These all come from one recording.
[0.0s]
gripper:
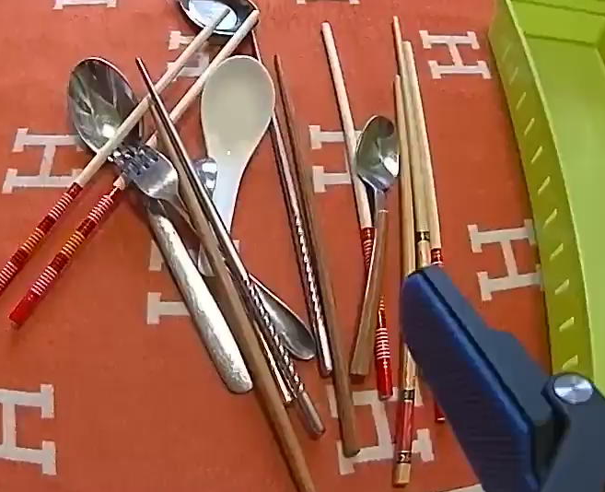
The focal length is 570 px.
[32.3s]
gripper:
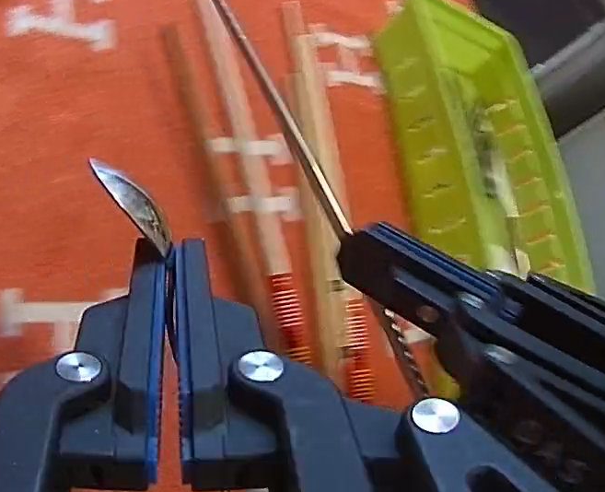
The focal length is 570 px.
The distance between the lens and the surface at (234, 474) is 78 millimetres.
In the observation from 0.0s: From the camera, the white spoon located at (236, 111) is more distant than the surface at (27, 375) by 58 millimetres.
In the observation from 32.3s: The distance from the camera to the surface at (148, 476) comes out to 75 millimetres.
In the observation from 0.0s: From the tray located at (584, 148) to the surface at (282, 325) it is 233 millimetres.
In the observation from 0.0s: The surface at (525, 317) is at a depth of 296 millimetres.
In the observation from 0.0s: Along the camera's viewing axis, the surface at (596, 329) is 297 millimetres out.
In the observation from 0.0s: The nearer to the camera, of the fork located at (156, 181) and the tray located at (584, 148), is the fork.
